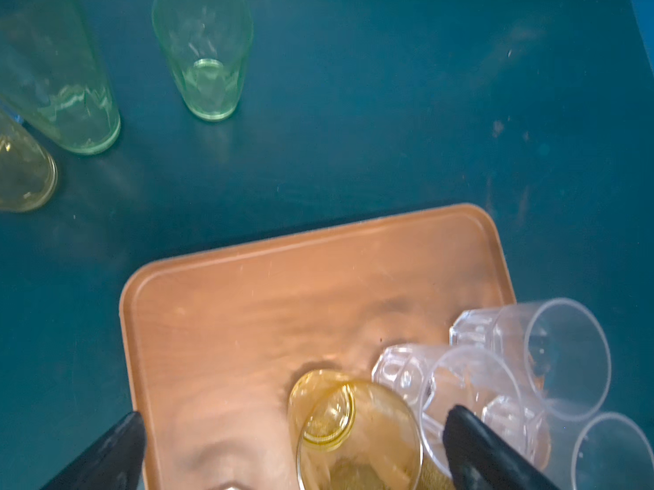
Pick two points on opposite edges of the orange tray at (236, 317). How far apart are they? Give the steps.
Physical size ≈ 30.1 cm
Edges: (131, 393), (447, 333)
Size in the image = √((447 - 131)² + (393 - 333)²) = 322 px
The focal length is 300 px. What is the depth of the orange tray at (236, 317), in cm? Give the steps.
Depth = focal length · physical size / size in the image = 300 · 30.1 / 322 = 28.0 cm
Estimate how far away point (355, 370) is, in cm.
28.4
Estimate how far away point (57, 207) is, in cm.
25.5
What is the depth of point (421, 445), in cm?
19.1
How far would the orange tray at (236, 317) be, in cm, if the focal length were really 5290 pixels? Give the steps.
Depth = focal length · physical size / size in the image = 5290 · 30.1 / 322 = 494.5 cm
